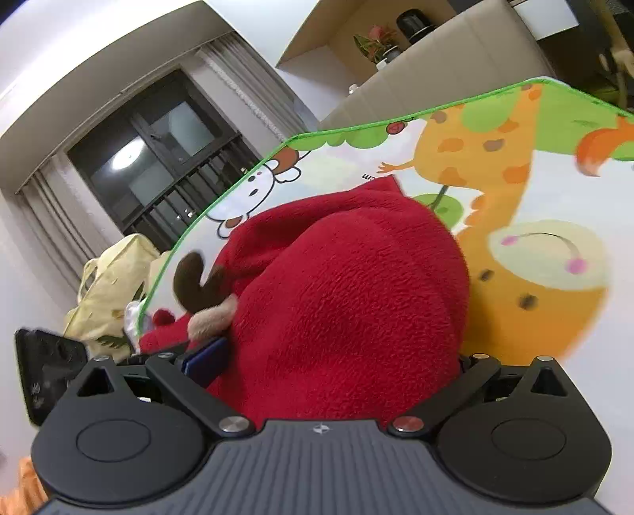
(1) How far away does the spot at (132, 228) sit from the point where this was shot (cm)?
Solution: Estimated at 212.2 cm.
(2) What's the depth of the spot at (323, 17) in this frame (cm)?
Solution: Looks like 128.6 cm.
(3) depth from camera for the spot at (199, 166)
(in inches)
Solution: The camera is 92.9 in from the spot at (199, 166).
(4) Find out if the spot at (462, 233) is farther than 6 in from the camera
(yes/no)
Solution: yes
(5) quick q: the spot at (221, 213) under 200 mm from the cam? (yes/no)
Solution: no
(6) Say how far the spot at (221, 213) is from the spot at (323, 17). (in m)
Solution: My estimate is 1.584 m.
